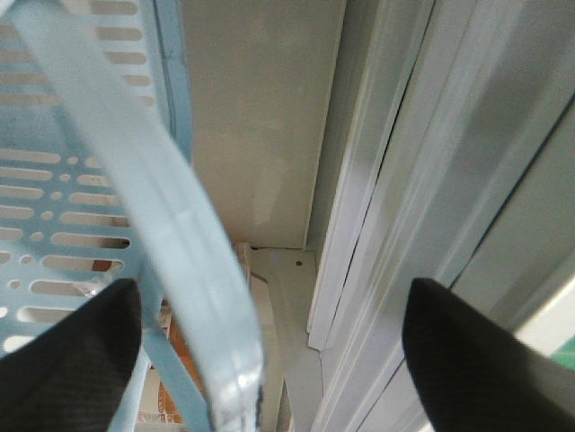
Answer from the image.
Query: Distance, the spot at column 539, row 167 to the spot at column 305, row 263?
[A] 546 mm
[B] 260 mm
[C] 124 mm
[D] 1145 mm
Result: A
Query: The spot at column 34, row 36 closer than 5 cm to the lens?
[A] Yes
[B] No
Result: B
